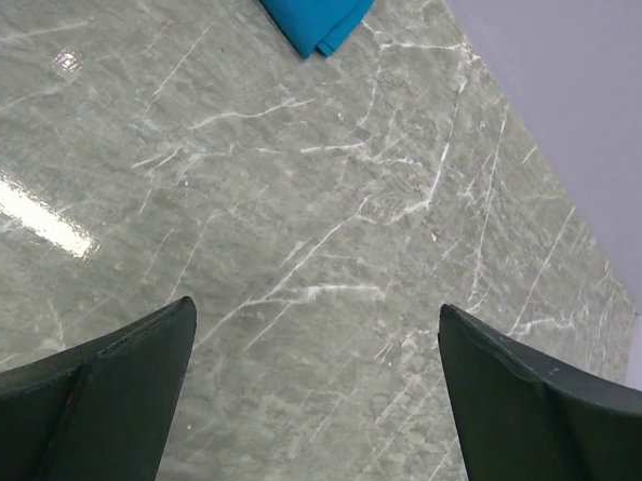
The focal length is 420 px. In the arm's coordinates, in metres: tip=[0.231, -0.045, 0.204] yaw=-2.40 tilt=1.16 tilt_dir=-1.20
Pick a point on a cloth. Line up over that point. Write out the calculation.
Cloth: at (313, 24)
Going straight down, the gripper lands at: (150, 314)
Gap right in the picture ≈ 0.110 m
Gap up in the picture ≈ 0.261 m
Picture right, in the arm's axes = (cos(yaw), sin(yaw)) = (cos(-2.40), sin(-2.40)) = (-0.737, -0.675)
Picture up, in the arm's axes = (-sin(yaw), cos(yaw)) = (0.675, -0.737)
Move = gap right × picture right + gap up × picture up = 0.110 × (-0.737, -0.675) + 0.261 × (0.675, -0.737) = (0.095, -0.267) m
Target = tip + move = (0.231, -0.045) + (0.095, -0.267) = (0.326, -0.312) m
Length of the move = √(0.095² + (-0.267)²) = 0.283 m
Lined up before the move (within 0.02 m)? 0.283 ≥ 0.02, so no
